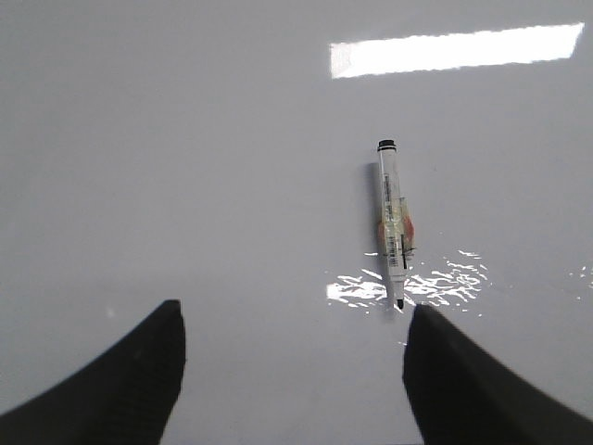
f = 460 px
Of the point at (x=435, y=56) and the point at (x=145, y=394), which sits deeper in the scene? point at (x=435, y=56)
How far is the point at (x=147, y=119) from me, looking through this camera? (Unit: cm) 41.4
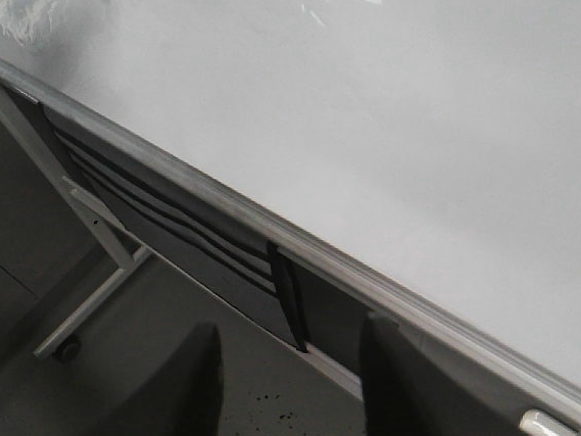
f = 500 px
Of the point at (x=391, y=413) and the point at (x=181, y=299), which sits deeper in the scene? point at (x=181, y=299)
How far is the point at (x=487, y=350) from me, looking through this camera? (Unit: cm) 28.4
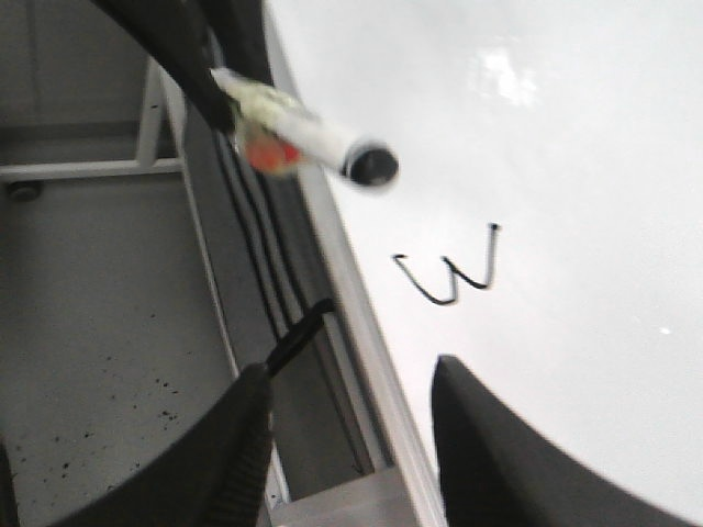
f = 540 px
Of the point at (x=269, y=161) and the point at (x=26, y=432), which sits deeper in the scene? point at (x=26, y=432)
How far is the point at (x=683, y=258) from me, looking through this camera? (Unit: cm) 25.7
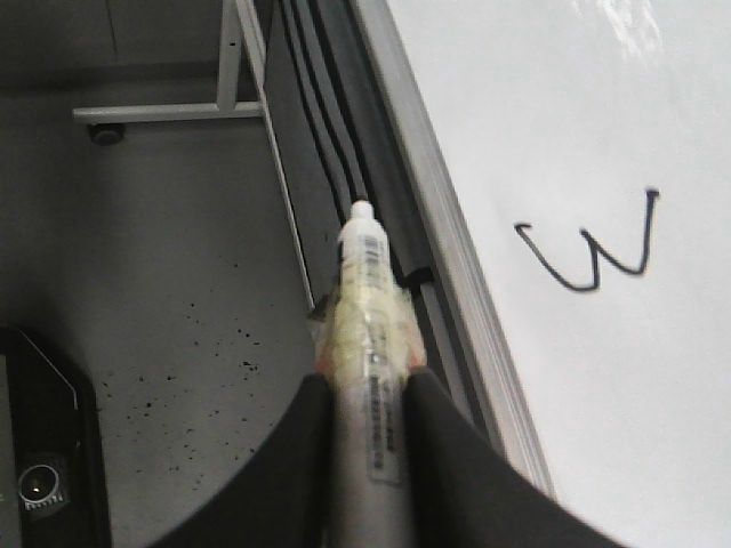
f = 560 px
Of the point at (x=43, y=22) and the point at (x=481, y=531), which sits deeper in the scene? point at (x=43, y=22)
How far is the point at (x=334, y=379) from me, looking through this camera? (Unit: cm) 11.1
